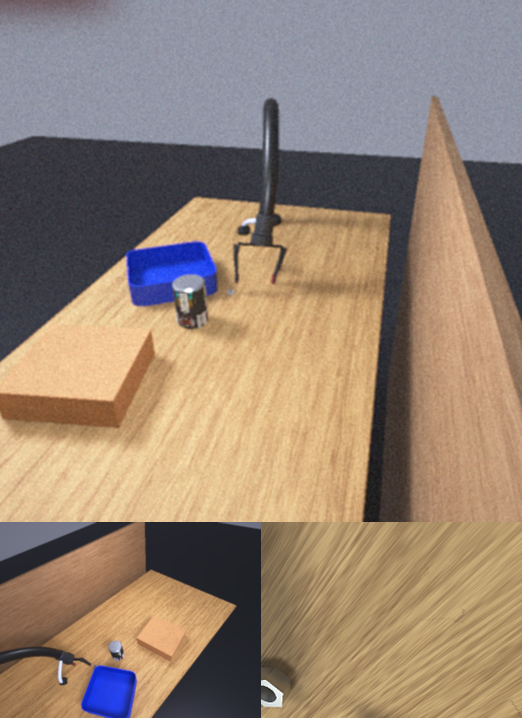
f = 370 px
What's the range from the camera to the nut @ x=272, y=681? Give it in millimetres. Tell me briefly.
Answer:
Estimated at 157 millimetres.
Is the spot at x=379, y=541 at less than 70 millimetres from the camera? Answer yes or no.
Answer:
No
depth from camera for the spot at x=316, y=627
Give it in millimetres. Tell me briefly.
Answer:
Depth: 142 millimetres.
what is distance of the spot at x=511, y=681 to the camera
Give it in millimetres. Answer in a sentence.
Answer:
I'd say 135 millimetres.
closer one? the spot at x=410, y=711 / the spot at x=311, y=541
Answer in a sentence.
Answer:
The closer one is the spot at x=311, y=541.
